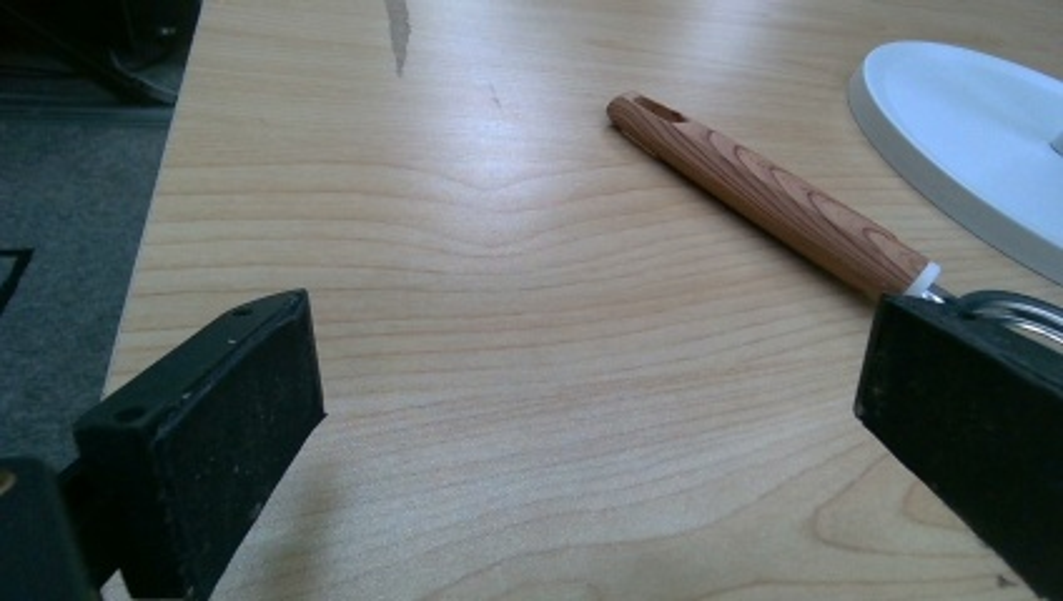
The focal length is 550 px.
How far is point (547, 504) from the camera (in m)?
0.115
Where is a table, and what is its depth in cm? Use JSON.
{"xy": [527, 376], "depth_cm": 13.4}
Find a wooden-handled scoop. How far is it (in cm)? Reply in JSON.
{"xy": [780, 204], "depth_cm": 17.7}
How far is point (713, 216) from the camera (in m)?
0.189
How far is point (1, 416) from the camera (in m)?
0.703
